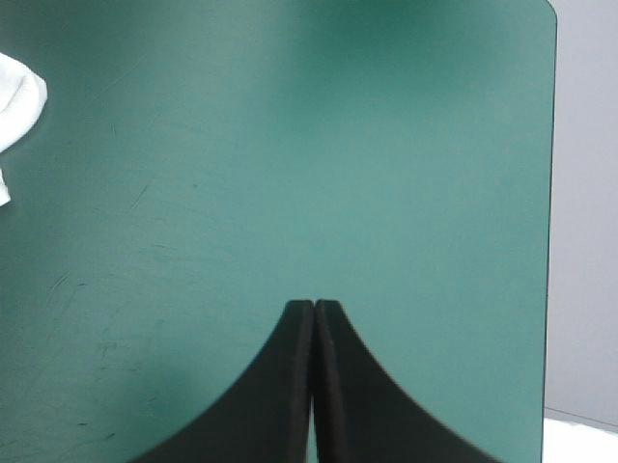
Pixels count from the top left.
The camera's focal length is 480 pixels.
- depth difference (the spot at x=462, y=242 farther than the spot at x=98, y=420): 13.4 centimetres
- depth difference (the spot at x=451, y=257 farther than the spot at x=60, y=147): 8.1 centimetres
- depth difference (the spot at x=504, y=50 farther than the spot at x=341, y=263): 14.7 centimetres
- Euclidean distance the spot at x=98, y=420 to the spot at x=341, y=263: 20.6 centimetres
- camera range to the spot at x=234, y=82: 42.0 centimetres
- spatial distance the spot at x=504, y=50 to the spot at x=462, y=242: 24.7 centimetres
